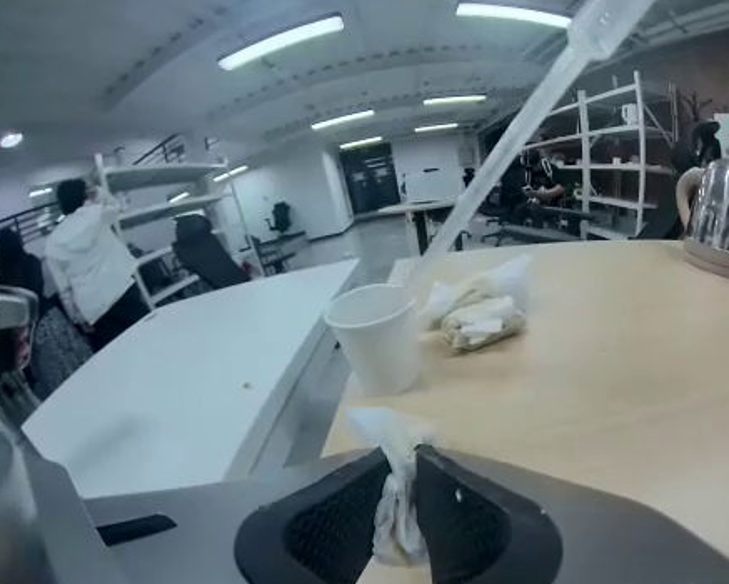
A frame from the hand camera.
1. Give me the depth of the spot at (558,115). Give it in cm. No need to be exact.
290cm
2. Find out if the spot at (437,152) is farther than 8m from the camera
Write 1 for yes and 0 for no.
0
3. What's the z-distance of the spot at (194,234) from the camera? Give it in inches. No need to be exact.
55in
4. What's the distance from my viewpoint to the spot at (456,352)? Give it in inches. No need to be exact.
8in
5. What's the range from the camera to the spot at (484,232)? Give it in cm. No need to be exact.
387cm
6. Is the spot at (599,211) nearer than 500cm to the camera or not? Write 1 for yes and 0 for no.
1
